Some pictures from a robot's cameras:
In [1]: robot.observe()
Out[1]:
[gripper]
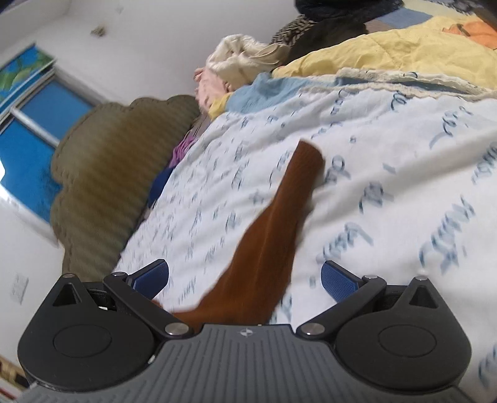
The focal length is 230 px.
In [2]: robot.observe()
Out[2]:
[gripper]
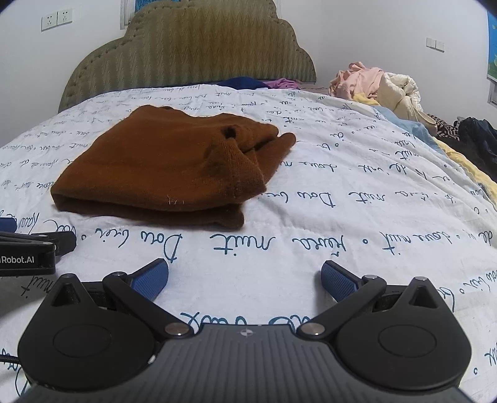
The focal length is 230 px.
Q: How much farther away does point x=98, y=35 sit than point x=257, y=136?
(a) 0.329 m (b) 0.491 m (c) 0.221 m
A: b
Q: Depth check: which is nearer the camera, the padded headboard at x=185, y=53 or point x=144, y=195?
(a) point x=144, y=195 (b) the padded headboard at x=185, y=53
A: a
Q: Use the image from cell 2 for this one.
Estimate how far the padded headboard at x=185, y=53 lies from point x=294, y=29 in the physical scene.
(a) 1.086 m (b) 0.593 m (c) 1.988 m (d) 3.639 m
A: a
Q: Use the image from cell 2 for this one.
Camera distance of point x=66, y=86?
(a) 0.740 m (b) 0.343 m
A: a
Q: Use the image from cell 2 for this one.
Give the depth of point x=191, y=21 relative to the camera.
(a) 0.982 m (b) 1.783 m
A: a
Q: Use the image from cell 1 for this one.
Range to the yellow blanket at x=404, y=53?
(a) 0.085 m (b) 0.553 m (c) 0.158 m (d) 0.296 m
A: c
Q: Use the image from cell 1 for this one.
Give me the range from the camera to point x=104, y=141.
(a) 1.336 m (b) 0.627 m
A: a
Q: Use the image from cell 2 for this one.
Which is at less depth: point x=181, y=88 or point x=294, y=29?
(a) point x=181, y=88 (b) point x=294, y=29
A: a
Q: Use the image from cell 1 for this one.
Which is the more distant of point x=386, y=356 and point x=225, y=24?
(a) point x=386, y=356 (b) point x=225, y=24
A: b
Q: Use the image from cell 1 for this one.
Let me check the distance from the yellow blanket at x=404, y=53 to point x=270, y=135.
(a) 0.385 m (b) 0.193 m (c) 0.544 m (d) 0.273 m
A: b
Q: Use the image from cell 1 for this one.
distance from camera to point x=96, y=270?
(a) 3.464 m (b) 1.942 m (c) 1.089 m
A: c
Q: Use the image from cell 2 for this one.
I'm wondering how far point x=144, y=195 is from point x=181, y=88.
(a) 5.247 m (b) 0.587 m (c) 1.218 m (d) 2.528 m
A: b
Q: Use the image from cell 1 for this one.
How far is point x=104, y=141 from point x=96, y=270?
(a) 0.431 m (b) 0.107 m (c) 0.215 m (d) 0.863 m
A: d
